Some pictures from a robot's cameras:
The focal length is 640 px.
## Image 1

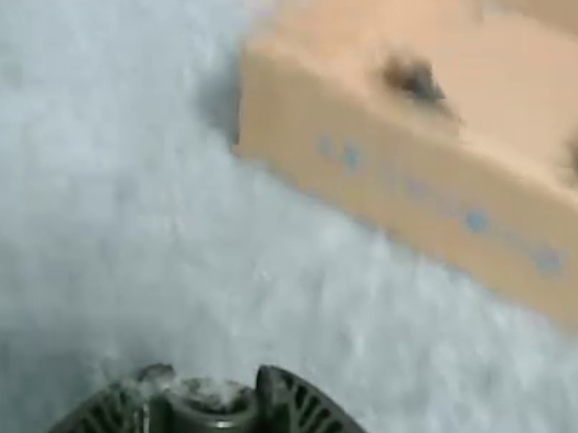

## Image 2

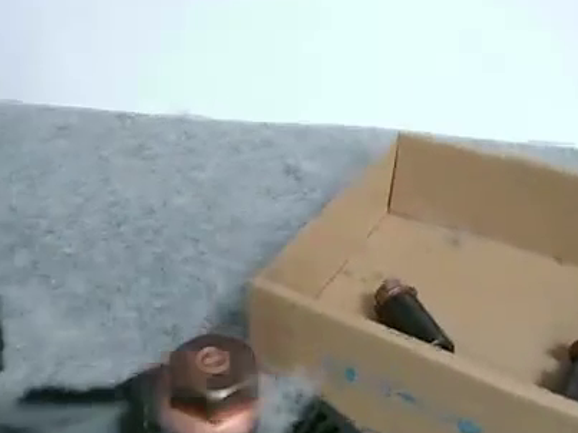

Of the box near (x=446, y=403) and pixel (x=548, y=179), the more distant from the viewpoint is pixel (x=548, y=179).
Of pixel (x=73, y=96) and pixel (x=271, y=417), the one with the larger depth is pixel (x=73, y=96).
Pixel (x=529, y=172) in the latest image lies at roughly 32 cm from the camera.
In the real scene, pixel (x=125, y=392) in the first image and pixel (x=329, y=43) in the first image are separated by 20 cm, point to point.
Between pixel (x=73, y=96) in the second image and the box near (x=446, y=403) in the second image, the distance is 40 cm.
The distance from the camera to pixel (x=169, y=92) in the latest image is 49 cm.
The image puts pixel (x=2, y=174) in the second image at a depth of 43 cm.
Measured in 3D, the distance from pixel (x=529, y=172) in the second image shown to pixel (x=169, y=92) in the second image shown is 27 cm.
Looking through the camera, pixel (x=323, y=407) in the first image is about 11 cm away.
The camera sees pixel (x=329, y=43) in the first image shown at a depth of 28 cm.
